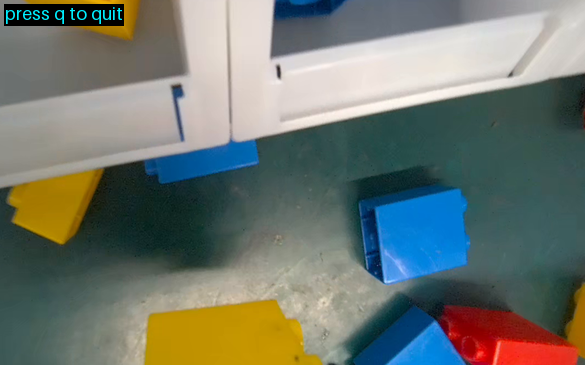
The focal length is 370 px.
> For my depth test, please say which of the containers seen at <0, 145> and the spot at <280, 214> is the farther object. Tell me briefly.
The spot at <280, 214> is farther.
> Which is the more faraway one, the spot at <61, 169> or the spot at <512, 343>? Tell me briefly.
The spot at <512, 343> is more distant.
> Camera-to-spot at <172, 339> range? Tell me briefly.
Roughly 0.094 metres from the viewpoint.
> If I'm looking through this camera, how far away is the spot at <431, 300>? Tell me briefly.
It's roughly 0.190 metres from the lens.
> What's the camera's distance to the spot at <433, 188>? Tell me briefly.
Maybe 0.174 metres.
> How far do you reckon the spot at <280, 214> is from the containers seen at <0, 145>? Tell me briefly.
I'd say 0.106 metres.
